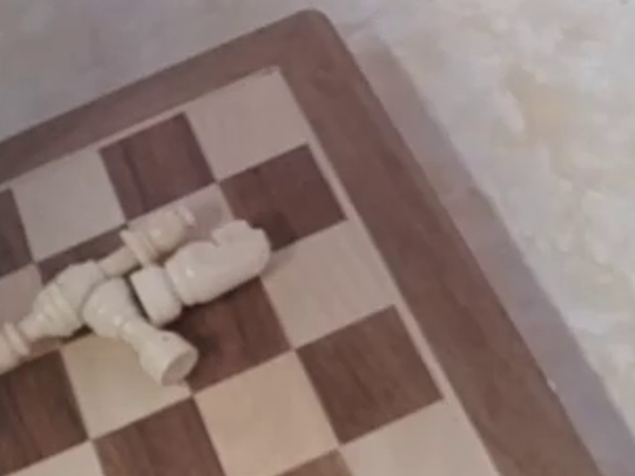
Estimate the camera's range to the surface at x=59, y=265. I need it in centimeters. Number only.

31.2

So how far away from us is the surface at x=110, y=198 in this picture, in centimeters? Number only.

32.1

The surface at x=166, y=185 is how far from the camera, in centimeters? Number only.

32.1

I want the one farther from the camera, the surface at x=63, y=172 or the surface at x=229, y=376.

surface at x=63, y=172

